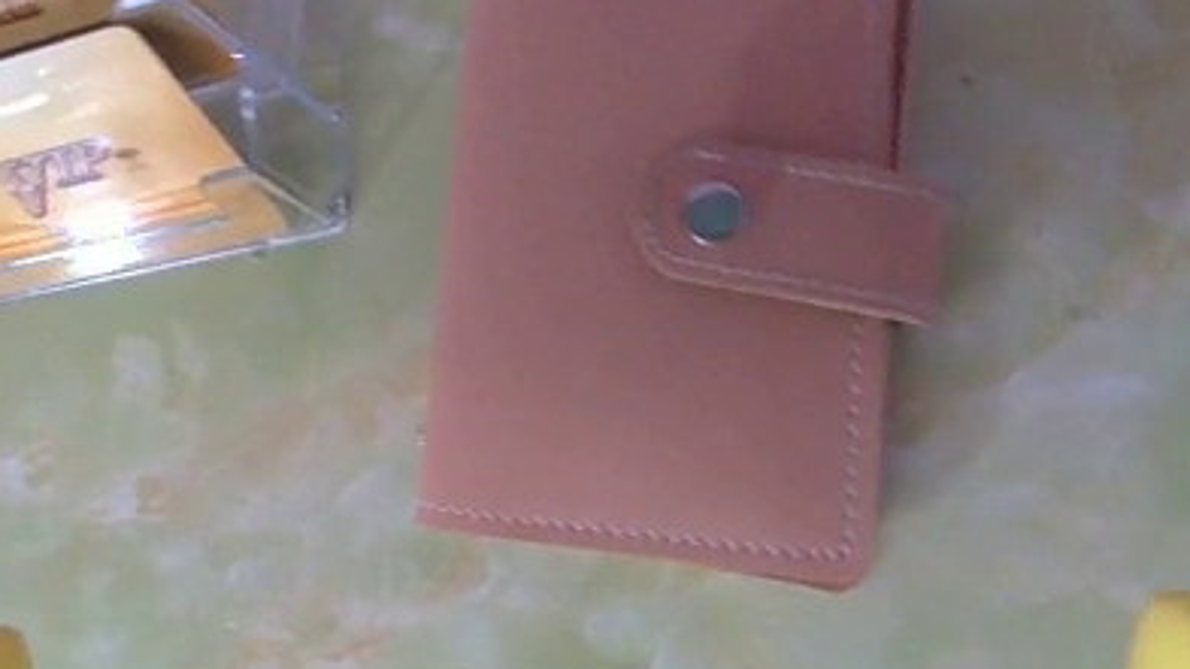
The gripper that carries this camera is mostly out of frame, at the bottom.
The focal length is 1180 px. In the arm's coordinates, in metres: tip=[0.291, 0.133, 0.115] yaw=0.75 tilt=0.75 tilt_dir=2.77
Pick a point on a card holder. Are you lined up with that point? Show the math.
Card holder: at (691, 240)
Going straight down, the gripper lands at: (801, 573)
Gap right in the picture: about -0.012 m
Gap up in the picture: about 0.050 m
Picture right, in the arm's axes = (cos(yaw), sin(yaw)) = (cos(0.75), sin(0.75)) = (0.732, 0.682)
Picture up, in the arm's axes = (-sin(yaw), cos(yaw)) = (-0.682, 0.732)
Move = gap right * picture right + gap up * picture up = -0.012 * (0.732, 0.682) + 0.050 * (-0.682, 0.732) = (-0.043, 0.028) m
Goal = tip + move = (0.291, 0.133) + (-0.043, 0.028) = (0.248, 0.161) m
Distance to move = sqrt((-0.043)^2 + 0.028^2) = 0.051 m
Lined up (within 0.02 m)? 0.051 >= 0.02, so no
